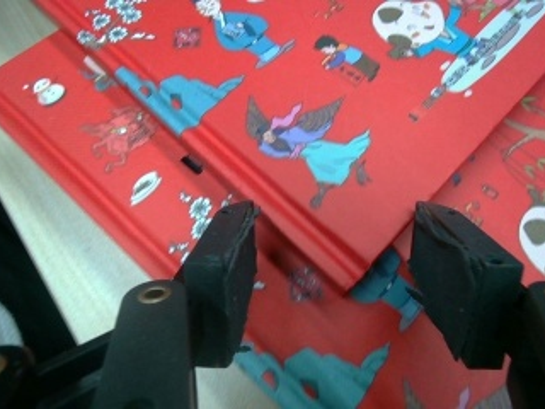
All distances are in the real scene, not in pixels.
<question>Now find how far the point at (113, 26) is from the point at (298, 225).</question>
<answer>Around 109 millimetres</answer>
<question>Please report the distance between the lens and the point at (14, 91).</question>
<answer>Around 145 millimetres</answer>
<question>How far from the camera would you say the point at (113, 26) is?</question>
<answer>Around 142 millimetres</answer>
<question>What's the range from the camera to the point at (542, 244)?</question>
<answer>Around 107 millimetres</answer>
